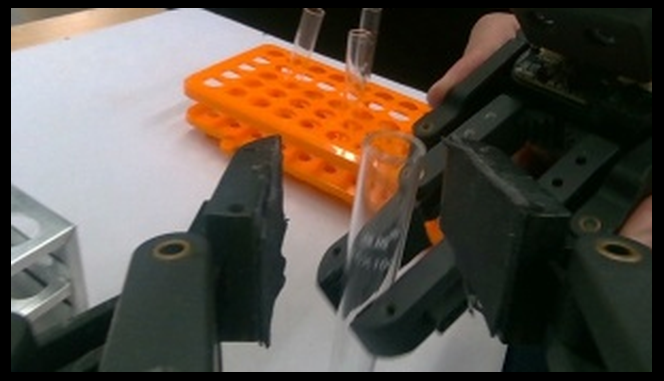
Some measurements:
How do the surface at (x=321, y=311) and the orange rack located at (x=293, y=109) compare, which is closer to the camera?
surface at (x=321, y=311)
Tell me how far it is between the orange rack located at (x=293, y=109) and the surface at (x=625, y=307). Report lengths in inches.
12.0
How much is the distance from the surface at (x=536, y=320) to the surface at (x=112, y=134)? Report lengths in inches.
14.0
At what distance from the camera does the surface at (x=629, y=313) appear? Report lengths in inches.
2.4
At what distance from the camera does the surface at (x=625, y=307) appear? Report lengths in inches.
2.4
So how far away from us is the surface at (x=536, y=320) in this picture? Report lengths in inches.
3.2
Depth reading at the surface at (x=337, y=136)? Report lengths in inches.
13.2
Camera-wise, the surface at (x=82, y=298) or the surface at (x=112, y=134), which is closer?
surface at (x=82, y=298)
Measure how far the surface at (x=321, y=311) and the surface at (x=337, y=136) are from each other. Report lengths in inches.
5.0
